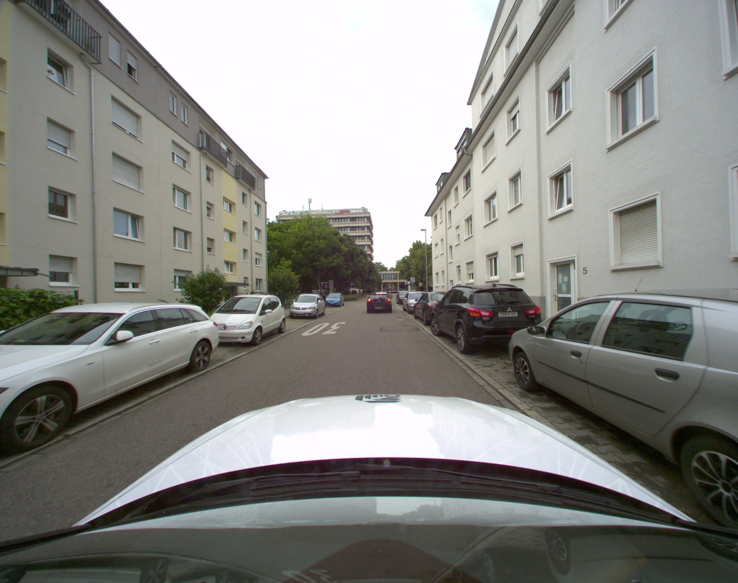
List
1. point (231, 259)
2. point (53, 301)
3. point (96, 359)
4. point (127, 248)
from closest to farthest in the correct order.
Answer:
point (96, 359)
point (53, 301)
point (127, 248)
point (231, 259)

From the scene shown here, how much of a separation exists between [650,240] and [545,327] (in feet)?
16.8

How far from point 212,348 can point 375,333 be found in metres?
5.27

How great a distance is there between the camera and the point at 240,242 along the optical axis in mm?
26340

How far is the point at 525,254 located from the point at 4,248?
1924 cm

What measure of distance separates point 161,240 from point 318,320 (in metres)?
10.8

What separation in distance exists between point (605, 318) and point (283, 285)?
2874 cm

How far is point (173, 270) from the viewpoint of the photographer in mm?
17943

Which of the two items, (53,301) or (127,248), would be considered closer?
(53,301)

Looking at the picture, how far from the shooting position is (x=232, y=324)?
829cm

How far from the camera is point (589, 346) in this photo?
2764 millimetres

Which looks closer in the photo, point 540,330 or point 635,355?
point 635,355

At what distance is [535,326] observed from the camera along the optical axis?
3584 millimetres

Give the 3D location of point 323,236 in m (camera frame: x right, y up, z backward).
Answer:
(-8.62, 8.94, -47.18)

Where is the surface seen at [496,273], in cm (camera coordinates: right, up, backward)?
(658, 89, -1489)

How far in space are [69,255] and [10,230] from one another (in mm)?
1953

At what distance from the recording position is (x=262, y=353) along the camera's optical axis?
7.47 meters

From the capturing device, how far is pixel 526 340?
13.4ft

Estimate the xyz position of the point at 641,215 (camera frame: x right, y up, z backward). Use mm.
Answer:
(6320, 1726, -6523)

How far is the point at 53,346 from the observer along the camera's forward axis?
3.54 metres

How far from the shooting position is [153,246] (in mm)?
16071

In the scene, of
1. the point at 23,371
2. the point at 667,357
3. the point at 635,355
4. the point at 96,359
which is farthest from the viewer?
the point at 96,359

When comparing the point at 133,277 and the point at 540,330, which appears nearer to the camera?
the point at 540,330
